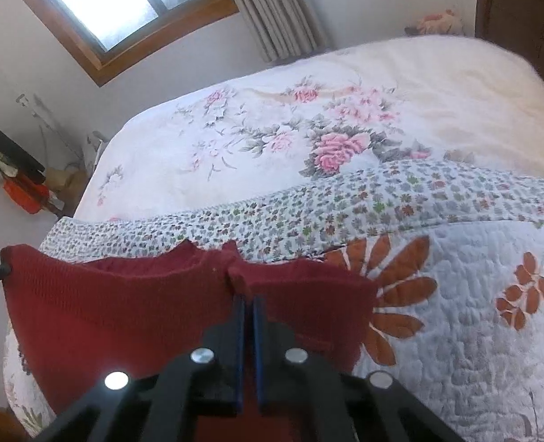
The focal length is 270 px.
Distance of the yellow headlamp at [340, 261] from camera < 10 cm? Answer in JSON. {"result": null}
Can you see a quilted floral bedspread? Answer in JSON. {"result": true}
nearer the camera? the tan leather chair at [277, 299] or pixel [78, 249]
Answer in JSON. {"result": null}
